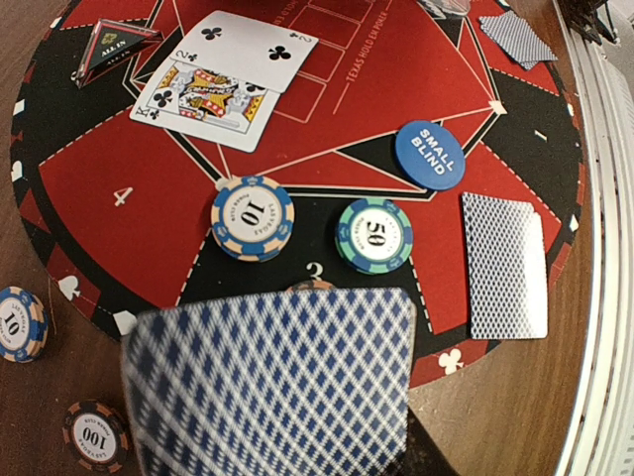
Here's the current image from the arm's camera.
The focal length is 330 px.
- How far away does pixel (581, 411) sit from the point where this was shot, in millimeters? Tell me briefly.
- The depth of pixel (581, 411) is 177 millimeters.
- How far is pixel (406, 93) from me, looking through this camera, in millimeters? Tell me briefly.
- Along the camera's viewing axis, pixel (406, 93) is 205 millimeters out.
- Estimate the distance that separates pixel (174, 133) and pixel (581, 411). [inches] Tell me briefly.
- The distance from pixel (174, 133) to pixel (581, 411) is 13.2 inches.
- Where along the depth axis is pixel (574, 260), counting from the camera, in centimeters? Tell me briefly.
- The range from the camera to pixel (574, 260) is 20.3 centimeters.
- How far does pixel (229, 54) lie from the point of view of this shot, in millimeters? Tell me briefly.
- From the lens, pixel (229, 54) is about 187 millimeters away.
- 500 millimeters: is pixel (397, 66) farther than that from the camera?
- nope
